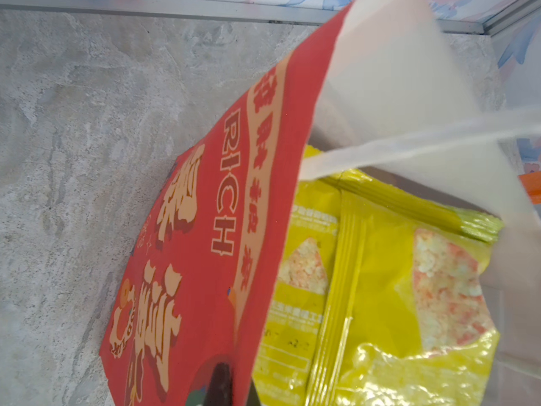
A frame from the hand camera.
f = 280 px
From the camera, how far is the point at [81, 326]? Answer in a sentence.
The depth is 25cm.

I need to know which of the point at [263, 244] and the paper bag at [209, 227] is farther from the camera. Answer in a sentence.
The paper bag at [209, 227] is the more distant one.

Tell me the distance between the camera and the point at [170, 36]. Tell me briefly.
34cm, roughly.

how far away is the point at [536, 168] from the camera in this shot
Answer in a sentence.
The camera is 70cm from the point at [536, 168].

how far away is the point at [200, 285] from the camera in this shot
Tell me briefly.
Looks like 10cm.

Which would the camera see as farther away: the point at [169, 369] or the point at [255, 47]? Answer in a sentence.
The point at [255, 47] is more distant.

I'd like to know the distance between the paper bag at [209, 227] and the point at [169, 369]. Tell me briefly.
Around 6cm.

